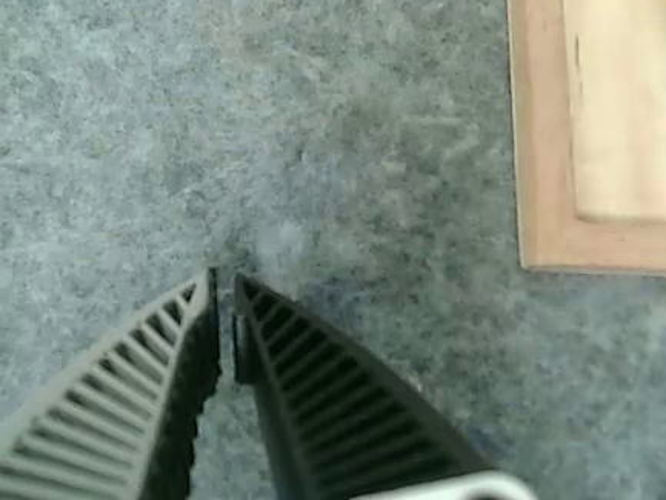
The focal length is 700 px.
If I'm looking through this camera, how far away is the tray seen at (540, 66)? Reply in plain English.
From where the picture was taken, the tray seen at (540, 66) is about 151 mm away.
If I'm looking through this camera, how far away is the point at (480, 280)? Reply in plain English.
From where the picture was taken, the point at (480, 280) is about 150 mm away.
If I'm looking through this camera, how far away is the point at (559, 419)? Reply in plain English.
From where the picture was taken, the point at (559, 419) is about 150 mm away.
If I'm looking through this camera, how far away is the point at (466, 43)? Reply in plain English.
From where the picture was taken, the point at (466, 43) is about 157 mm away.
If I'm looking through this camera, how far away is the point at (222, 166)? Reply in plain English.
From where the picture was taken, the point at (222, 166) is about 149 mm away.
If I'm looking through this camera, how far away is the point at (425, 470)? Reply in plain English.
From where the picture was taken, the point at (425, 470) is about 86 mm away.
